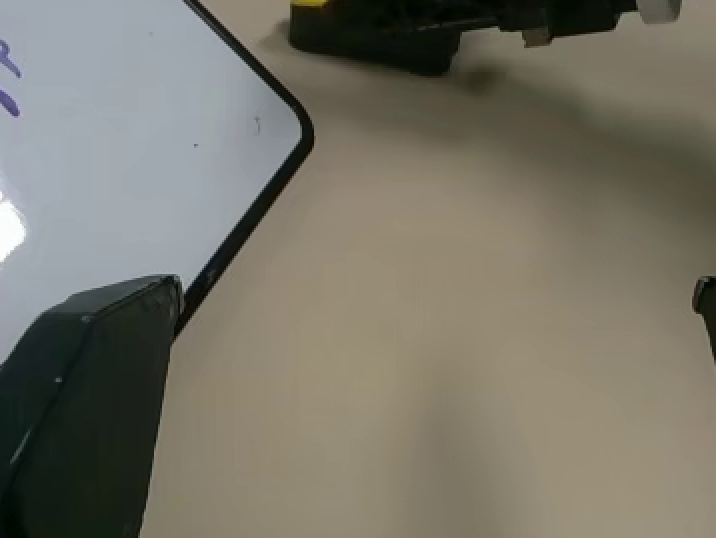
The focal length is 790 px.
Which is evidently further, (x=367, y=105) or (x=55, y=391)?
(x=367, y=105)

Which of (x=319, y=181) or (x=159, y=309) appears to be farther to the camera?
(x=319, y=181)

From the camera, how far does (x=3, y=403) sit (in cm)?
6.7

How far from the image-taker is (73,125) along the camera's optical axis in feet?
0.632

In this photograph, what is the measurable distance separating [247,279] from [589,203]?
0.126 metres

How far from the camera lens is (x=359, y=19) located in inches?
12.16

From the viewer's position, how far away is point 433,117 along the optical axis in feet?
1.034

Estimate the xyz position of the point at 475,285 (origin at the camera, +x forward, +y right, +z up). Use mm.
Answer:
(243, 36, -5)

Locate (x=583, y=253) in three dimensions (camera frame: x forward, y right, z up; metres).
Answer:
(0.261, 0.075, 0.006)

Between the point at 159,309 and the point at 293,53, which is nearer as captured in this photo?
the point at 159,309

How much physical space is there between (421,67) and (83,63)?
0.164m

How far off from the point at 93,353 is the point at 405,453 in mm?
129

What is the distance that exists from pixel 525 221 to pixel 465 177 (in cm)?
3.0

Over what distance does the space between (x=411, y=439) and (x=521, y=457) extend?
2.7 centimetres

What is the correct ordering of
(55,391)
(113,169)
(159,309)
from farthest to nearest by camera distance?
1. (113,169)
2. (159,309)
3. (55,391)

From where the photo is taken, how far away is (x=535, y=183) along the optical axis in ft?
0.949

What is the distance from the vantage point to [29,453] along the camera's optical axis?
0.063m

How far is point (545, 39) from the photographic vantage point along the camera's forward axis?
287mm

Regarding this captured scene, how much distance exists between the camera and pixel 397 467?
0.625 ft

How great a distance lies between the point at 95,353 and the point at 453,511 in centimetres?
12.6

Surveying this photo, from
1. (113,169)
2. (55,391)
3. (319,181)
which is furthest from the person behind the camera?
(319,181)

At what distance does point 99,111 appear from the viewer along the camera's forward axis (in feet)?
0.660

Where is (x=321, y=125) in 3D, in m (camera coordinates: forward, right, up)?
(0.303, -0.014, 0.056)
